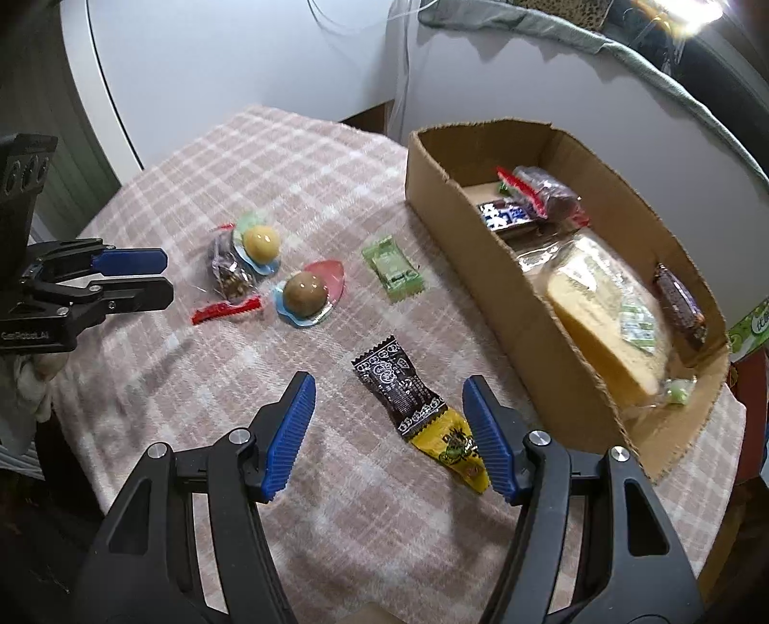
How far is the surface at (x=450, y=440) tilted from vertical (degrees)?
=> 71
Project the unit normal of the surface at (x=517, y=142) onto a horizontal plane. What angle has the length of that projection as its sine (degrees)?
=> 80
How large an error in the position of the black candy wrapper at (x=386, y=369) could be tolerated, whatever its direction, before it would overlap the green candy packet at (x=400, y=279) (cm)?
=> 2.9
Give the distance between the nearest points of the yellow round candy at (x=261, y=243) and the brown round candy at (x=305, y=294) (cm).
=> 2.6
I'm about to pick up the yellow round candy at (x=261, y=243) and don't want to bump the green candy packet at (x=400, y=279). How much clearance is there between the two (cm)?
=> 5.8
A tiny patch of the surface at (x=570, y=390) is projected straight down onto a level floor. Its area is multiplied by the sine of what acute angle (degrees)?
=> 6
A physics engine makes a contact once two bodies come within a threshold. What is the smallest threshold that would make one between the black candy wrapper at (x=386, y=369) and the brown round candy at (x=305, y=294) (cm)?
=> 3.9
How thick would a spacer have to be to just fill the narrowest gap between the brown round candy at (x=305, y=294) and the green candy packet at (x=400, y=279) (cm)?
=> 3.5
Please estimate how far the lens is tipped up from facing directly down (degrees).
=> 29
